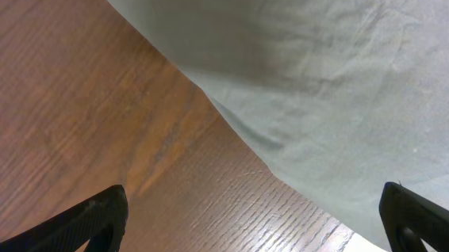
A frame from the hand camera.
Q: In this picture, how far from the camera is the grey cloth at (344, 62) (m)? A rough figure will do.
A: About 0.19 m.
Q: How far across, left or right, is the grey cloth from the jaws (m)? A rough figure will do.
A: Best guess: 0.07 m to the right.
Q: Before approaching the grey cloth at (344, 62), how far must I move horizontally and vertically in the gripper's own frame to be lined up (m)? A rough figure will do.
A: Shift 0.07 m to the right and 0.03 m up.
